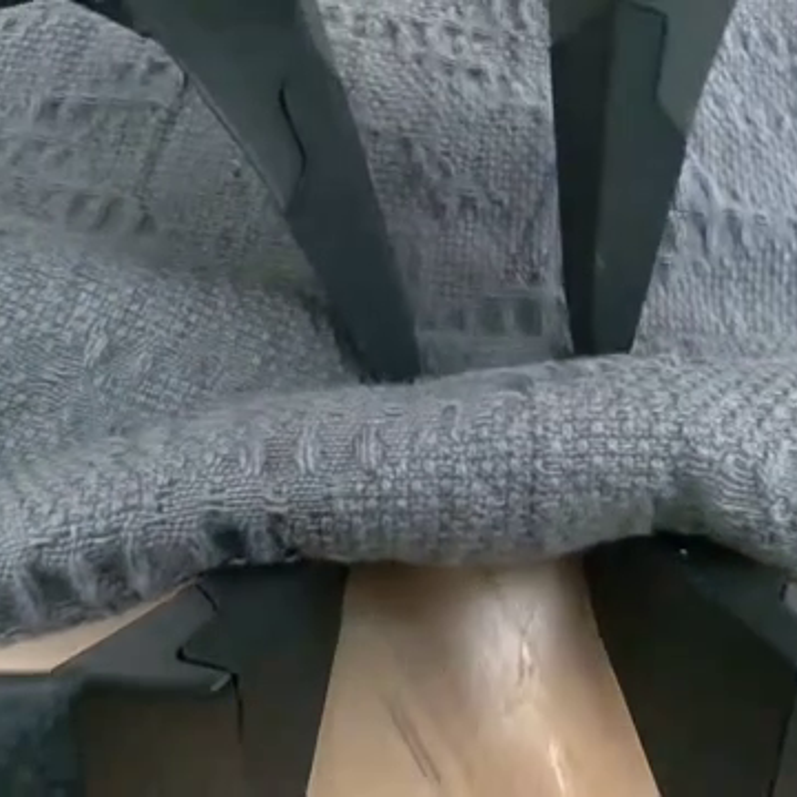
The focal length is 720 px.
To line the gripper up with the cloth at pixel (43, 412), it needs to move 2.3in left.
